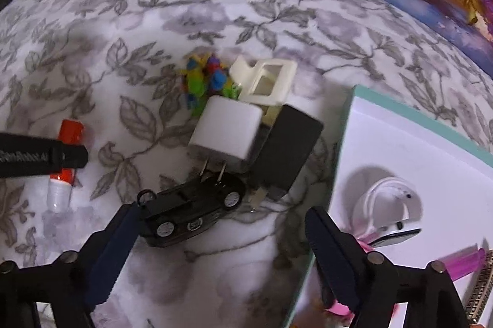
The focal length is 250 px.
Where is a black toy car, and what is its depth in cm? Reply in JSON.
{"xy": [176, 214], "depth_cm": 13.3}
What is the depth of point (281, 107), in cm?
15.1
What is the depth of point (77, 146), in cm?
16.3
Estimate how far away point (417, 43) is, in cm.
24.3
